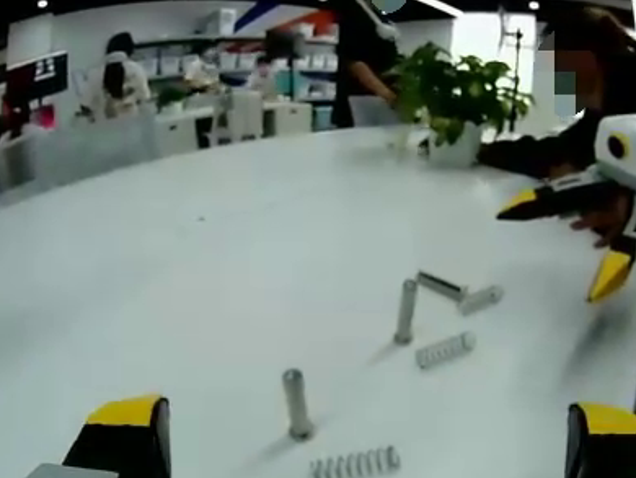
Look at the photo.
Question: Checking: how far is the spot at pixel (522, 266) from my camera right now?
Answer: roughly 37.9 centimeters

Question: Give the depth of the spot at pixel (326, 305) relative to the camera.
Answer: roughly 33.2 centimeters

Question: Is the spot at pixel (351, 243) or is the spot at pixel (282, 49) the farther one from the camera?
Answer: the spot at pixel (282, 49)

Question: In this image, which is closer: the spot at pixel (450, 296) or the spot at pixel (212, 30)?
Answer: the spot at pixel (450, 296)

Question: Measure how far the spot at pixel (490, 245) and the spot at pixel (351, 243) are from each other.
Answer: roughly 19.2 centimeters

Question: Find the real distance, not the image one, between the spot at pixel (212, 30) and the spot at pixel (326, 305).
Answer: roughly 563.3 centimeters

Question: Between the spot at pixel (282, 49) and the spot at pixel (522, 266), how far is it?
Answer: roughly 415.3 centimeters

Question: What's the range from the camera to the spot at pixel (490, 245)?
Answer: roughly 43.4 centimeters

